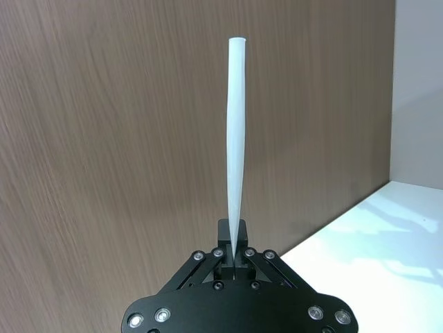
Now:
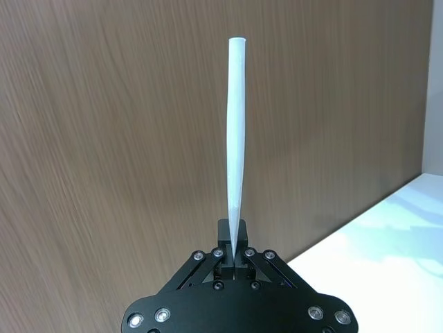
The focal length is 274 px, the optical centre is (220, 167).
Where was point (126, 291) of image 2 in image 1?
[108, 297]
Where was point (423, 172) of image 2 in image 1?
[391, 180]
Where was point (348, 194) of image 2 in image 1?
[322, 201]
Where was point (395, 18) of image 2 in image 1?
[361, 39]
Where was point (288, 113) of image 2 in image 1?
[265, 125]
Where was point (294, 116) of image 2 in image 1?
[270, 128]
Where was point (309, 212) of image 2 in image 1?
[285, 218]
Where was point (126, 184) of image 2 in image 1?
[110, 192]
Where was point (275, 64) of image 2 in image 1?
[251, 80]
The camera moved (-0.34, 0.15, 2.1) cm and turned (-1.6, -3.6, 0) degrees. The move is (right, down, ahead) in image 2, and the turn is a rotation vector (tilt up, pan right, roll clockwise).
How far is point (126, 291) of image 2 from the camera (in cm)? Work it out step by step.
Same point in image 1: (108, 297)
Lens distortion: small
Without the rotation = (108, 297) rotated by (1.6, 3.6, 0) degrees = (129, 285)
Disparity in y = 285 − 291 = -6 px, too small to triangulate
Depth by eye ≈ 30.7 cm
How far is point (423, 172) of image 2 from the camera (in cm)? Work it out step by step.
Same point in image 1: (391, 180)
Lens distortion: small
Without the rotation = (391, 180) rotated by (1.6, 3.6, 0) degrees = (416, 173)
Disparity in x = 416 − 423 = -7 px, too small to triangulate
Depth by eye ≈ 67.9 cm
